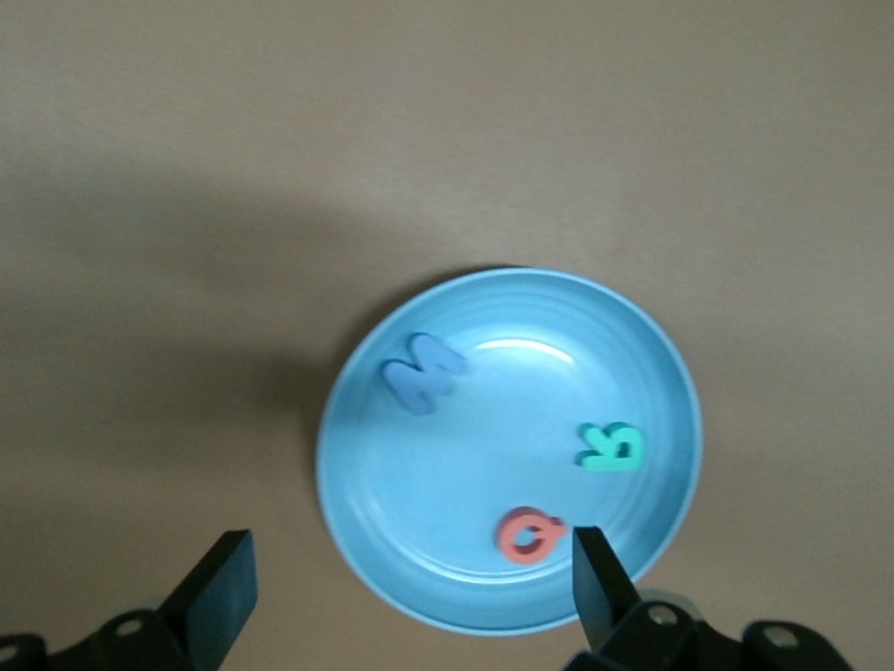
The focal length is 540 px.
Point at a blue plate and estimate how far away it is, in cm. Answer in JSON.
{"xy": [489, 435], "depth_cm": 29.1}
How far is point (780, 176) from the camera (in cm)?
28.9
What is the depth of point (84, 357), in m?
0.262
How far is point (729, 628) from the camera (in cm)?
33.6
